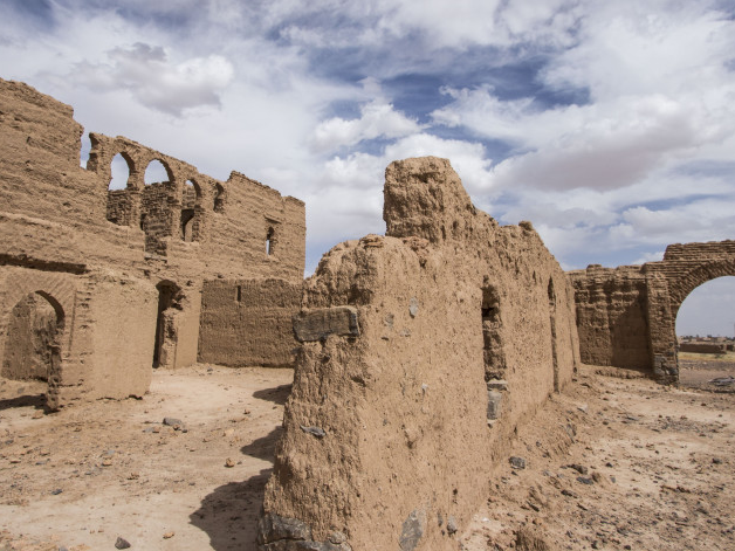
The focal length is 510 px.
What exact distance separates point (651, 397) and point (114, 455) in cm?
1181

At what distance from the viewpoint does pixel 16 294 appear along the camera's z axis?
7154mm

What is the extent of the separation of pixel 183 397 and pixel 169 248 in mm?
5364

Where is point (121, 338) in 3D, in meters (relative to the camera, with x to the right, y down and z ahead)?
(-4.13, 1.05, 8.39)

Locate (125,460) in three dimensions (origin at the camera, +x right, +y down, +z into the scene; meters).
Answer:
(-2.82, 2.14, 5.92)

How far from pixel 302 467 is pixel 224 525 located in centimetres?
170

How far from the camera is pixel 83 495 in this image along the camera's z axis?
15.6 feet

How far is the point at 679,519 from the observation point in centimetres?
519

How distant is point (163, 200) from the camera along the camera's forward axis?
50.9ft

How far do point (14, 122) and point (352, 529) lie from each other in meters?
12.1

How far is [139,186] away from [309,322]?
1209cm

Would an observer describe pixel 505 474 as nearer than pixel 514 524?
No

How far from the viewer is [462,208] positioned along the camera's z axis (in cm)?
511

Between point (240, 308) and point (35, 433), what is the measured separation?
6916mm

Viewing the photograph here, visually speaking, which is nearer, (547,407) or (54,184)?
(547,407)

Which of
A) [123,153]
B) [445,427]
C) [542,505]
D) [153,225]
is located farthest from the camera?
[153,225]

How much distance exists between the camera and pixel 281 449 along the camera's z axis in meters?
3.10

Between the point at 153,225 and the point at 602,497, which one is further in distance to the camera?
the point at 153,225

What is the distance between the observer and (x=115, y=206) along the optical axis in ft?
53.1

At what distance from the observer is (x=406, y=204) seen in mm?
4514

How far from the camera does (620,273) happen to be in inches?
634

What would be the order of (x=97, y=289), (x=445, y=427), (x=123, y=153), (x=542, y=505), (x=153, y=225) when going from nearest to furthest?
1. (x=445, y=427)
2. (x=542, y=505)
3. (x=97, y=289)
4. (x=123, y=153)
5. (x=153, y=225)

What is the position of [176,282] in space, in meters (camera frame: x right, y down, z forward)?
(-5.20, 0.18, 13.59)
